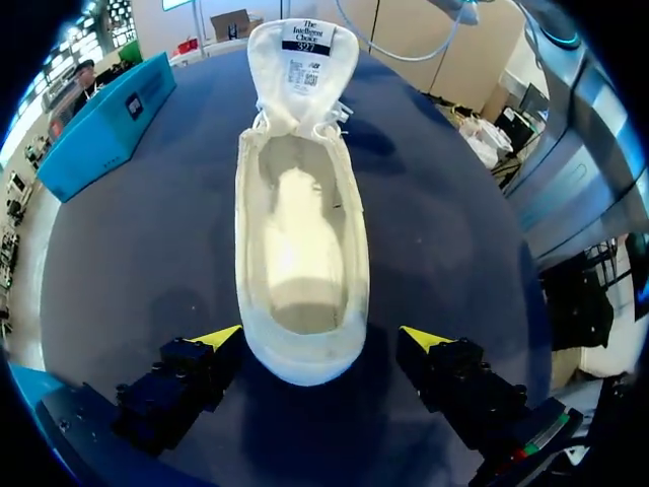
measured depth of the spot at (220, 406) (inches) = 5.4
front-most of the spot at (177, 255), the spot at (502, 199) = spot at (177, 255)
estimated depth of the spot at (273, 119) (inches) = 5.2
the spot at (450, 152) depth (from camera) (inches) = 11.3
